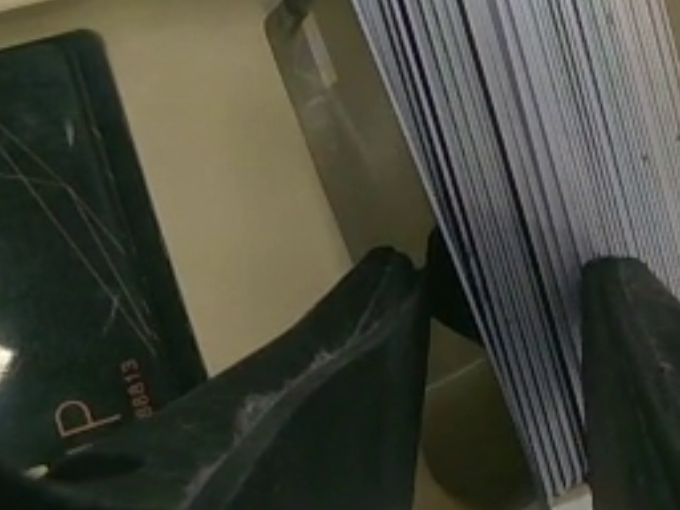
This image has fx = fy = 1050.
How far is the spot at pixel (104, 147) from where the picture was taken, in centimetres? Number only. 19.1
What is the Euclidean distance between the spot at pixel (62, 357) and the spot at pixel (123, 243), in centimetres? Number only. 2.3
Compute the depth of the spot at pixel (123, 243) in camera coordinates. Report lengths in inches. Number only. 7.7
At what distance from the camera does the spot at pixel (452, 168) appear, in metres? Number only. 0.147
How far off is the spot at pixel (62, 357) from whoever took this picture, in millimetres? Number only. 199
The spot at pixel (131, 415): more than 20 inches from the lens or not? No.
